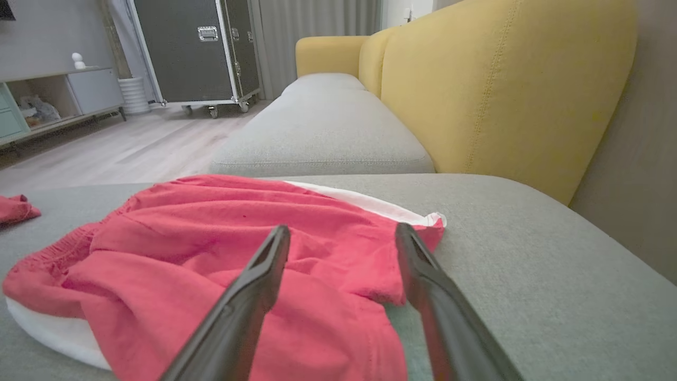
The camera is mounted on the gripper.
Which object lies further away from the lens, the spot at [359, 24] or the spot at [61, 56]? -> the spot at [359, 24]
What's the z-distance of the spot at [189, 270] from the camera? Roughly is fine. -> 0.2 m
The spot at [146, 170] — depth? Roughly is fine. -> 1.4 m
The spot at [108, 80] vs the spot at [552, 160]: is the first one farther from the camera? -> yes
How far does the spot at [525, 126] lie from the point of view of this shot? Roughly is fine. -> 0.5 m
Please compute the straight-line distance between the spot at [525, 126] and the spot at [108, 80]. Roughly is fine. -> 3.1 m
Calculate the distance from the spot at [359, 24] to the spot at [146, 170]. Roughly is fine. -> 2.8 m
